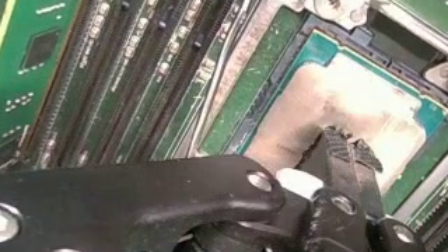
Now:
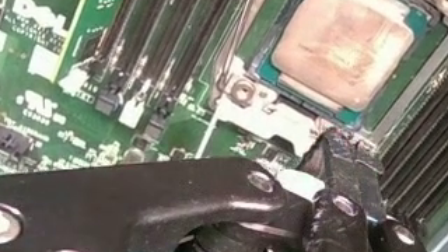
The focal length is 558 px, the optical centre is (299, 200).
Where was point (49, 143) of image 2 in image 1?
out of view
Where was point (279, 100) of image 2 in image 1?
hidden
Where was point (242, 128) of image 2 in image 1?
hidden
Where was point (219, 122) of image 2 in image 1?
hidden
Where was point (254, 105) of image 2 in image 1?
hidden
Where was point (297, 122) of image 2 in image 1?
hidden
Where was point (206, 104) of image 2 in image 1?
hidden
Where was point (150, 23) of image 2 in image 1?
[86, 115]
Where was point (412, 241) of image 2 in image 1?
on the gripper
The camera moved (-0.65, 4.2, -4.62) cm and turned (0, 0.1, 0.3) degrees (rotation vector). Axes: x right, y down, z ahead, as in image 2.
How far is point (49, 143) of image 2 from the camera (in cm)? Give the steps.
Same point in image 1: out of view, so can't triangulate
Depth ≈ 24.1 cm
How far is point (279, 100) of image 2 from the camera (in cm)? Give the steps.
Same point in image 1: hidden, so can't triangulate
Depth ≈ 22.5 cm
